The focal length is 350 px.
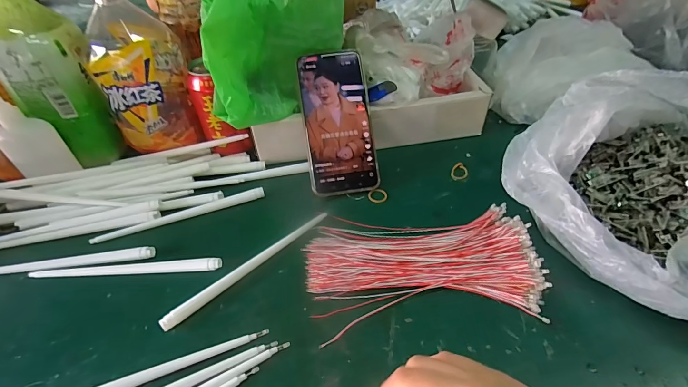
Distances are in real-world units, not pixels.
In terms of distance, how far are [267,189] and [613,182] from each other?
0.383 m

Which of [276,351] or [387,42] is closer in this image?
[276,351]

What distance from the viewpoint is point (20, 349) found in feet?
0.944

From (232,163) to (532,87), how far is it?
1.366 ft

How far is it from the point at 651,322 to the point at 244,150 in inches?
17.75

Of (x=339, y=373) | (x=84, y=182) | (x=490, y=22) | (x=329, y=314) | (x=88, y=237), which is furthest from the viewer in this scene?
(x=490, y=22)

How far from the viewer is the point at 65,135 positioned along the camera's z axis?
0.413m

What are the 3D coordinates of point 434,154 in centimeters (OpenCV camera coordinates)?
(11.8, -5.1, 45.7)

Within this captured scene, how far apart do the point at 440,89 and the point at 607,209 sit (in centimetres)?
24.1

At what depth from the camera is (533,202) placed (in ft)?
1.107

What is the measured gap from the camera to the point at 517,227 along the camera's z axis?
326 mm

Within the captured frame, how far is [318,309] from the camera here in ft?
0.989

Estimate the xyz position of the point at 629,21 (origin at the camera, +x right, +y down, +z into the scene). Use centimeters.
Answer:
(46.7, -28.2, 57.3)

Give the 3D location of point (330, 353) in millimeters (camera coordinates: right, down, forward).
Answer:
(-11, 126, 276)

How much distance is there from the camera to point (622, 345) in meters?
0.271

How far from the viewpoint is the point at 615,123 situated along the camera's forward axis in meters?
0.365

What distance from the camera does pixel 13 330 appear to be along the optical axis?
30.4 centimetres

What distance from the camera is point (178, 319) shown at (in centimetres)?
29.4

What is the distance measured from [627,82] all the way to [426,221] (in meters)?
0.252

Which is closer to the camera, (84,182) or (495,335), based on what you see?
(495,335)

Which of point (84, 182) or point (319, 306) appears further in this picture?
point (84, 182)

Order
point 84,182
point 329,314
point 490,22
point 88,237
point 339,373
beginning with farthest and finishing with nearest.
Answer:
point 490,22 → point 84,182 → point 88,237 → point 329,314 → point 339,373

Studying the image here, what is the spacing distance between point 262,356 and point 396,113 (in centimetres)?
30.3
